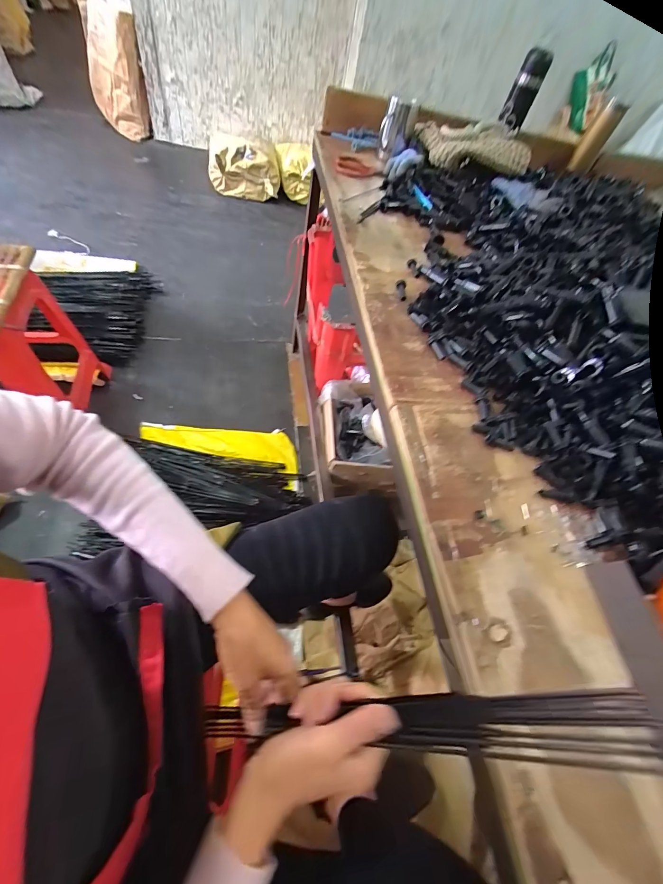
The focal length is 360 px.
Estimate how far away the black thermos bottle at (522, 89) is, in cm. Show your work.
Edges: (544, 48), (507, 128)
Actual size ≈ 21.8 cm
Apparent size = sqrt((544 - 507)^2 + (128 - 48)^2) = 88 px
Distance from the camera = focal length * actual size / apparent size = 360 * 21.8 / 88 = 89.2 cm
